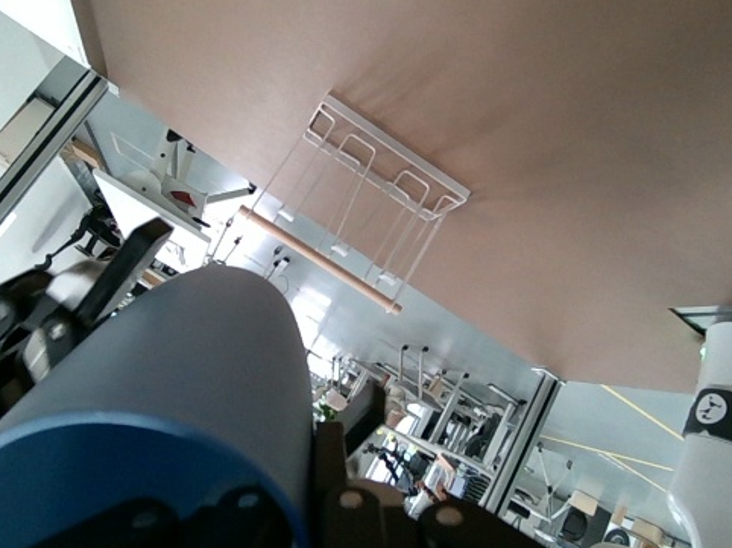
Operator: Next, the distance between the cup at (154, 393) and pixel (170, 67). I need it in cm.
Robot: 90.4 centimetres
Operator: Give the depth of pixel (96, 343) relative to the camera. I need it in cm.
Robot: 14.0 centimetres
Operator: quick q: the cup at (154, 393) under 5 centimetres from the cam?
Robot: no
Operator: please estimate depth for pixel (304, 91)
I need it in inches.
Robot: 29.9 inches
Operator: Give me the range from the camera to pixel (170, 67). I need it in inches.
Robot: 35.7 inches
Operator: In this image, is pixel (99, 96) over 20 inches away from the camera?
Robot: yes
